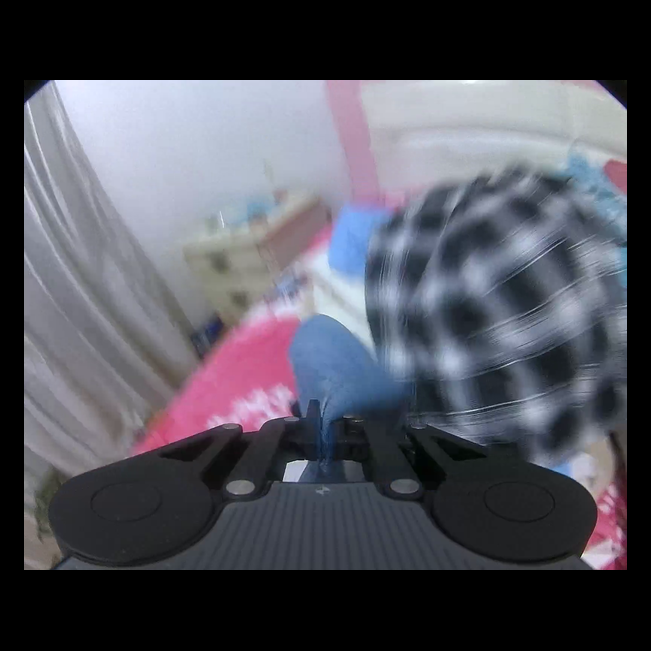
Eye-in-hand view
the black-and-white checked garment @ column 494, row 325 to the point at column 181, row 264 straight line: 130.9 cm
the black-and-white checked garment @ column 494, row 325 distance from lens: 17.2 cm
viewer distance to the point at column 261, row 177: 107.3 cm
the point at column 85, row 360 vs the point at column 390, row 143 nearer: The point at column 390, row 143
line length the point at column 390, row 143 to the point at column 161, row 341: 118.5 cm
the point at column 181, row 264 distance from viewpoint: 116.6 cm
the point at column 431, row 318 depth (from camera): 21.2 cm
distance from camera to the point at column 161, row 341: 109.9 cm
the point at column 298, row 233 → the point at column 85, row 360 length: 102.5 cm
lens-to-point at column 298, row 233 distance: 92.8 cm
